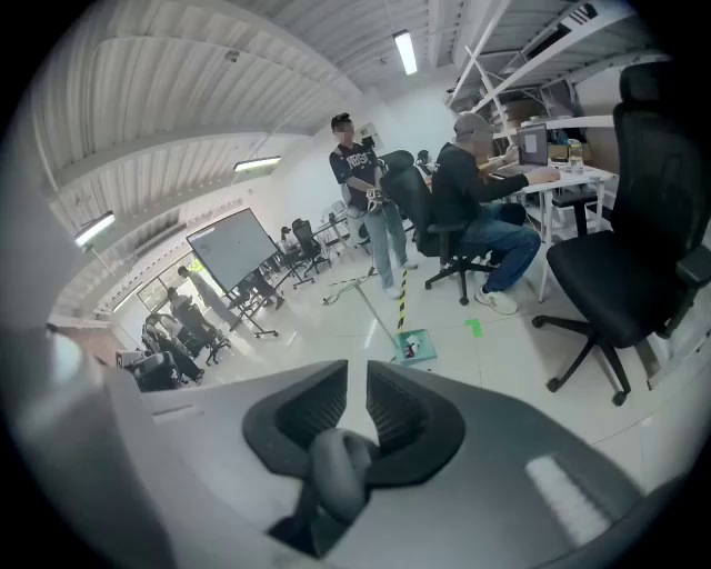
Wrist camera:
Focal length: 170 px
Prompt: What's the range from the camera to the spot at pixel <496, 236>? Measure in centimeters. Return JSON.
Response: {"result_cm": 78}

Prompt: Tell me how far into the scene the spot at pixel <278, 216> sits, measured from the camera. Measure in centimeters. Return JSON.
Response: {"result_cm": 460}

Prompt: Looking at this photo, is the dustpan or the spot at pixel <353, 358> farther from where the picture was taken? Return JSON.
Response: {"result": "spot at pixel <353, 358>"}

